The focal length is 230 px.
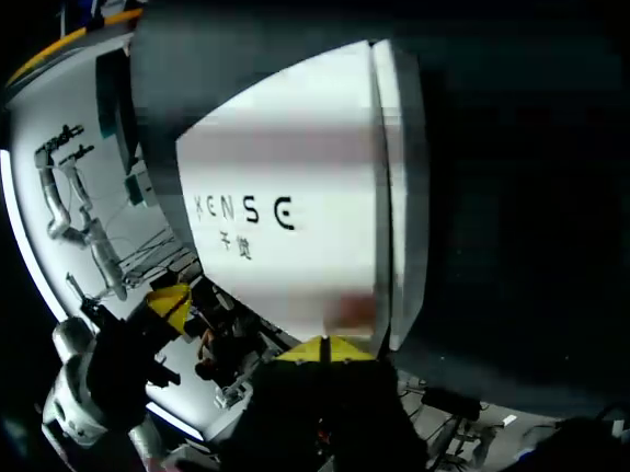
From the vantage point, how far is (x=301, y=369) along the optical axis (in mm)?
73

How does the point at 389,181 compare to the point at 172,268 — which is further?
the point at 172,268

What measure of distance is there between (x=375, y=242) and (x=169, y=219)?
66.5 centimetres

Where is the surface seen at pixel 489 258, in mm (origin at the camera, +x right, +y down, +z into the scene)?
(89, 11, 92)

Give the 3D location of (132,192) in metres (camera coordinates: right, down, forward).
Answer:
(-2.067, -0.527, 1.953)

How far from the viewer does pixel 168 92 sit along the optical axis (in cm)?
24.4

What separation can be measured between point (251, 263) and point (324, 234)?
0.07m

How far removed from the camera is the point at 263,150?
0.10 meters

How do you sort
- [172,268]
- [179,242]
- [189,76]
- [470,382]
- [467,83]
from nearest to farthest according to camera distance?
[467,83], [470,382], [189,76], [179,242], [172,268]

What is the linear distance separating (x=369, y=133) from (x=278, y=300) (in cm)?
11.3

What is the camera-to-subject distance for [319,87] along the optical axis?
0.06 metres

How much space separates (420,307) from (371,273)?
0.06 meters

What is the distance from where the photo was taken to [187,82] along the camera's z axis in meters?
0.20

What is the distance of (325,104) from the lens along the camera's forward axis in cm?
6.6

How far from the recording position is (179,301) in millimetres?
181

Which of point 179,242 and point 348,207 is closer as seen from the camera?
point 348,207

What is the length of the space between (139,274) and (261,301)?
1.74m

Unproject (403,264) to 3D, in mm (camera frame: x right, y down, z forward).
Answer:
(34, 11, 82)

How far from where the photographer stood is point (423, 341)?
0.489ft

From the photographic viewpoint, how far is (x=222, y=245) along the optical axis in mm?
167

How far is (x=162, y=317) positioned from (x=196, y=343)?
12.198 feet

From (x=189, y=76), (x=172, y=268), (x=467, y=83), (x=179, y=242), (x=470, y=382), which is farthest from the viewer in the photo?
(x=172, y=268)

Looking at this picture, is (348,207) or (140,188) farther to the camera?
(140,188)
